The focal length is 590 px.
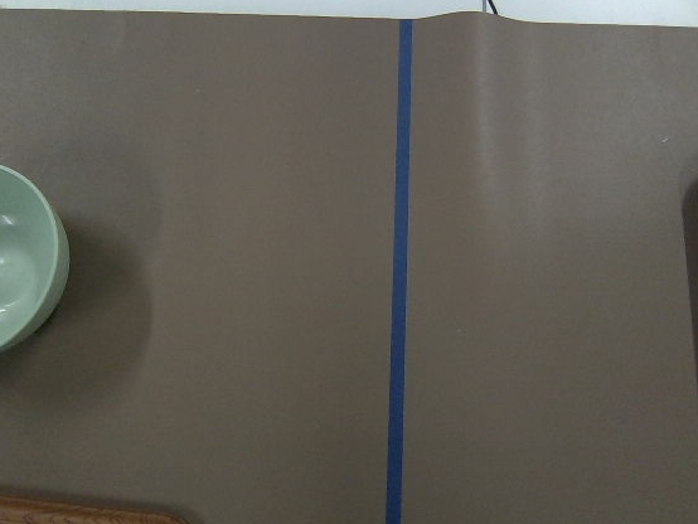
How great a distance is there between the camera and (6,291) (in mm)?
424

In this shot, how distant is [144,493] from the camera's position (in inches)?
15.51

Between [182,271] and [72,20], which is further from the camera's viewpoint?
[72,20]

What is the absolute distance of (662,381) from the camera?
397 mm

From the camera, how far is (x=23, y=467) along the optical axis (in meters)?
0.400

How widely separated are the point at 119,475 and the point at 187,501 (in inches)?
1.98

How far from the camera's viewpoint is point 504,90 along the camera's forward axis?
453 millimetres

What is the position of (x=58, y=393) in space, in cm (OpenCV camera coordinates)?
(-20.3, 9.2, 41.1)

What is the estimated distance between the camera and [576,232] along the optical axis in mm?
424

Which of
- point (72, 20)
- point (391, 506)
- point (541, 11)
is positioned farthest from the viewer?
point (541, 11)

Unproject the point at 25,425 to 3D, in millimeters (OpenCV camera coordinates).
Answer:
(-224, 113, 406)

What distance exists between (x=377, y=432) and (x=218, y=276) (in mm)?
157

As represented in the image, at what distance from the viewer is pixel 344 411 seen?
1.318 feet

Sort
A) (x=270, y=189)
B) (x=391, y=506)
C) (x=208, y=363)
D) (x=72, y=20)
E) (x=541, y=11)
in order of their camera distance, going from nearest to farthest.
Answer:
(x=391, y=506), (x=208, y=363), (x=270, y=189), (x=72, y=20), (x=541, y=11)

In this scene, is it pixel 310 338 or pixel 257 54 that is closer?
pixel 310 338

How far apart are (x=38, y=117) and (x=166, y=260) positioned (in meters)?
0.162

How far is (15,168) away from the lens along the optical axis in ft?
1.481

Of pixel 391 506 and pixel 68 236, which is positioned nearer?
pixel 391 506

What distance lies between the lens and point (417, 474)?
0.391 m

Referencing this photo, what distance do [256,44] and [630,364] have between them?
369 millimetres

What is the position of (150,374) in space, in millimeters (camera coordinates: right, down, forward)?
(-139, 79, 412)

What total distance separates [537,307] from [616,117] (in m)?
0.162

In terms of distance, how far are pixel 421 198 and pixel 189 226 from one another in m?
0.174
